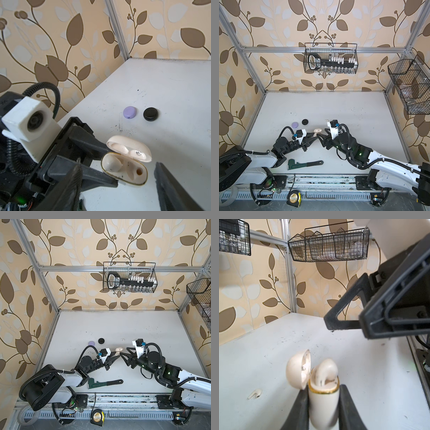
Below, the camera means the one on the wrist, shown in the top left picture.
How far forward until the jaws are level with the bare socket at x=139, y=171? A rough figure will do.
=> 1 in
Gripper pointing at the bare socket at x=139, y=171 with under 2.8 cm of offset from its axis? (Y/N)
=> N
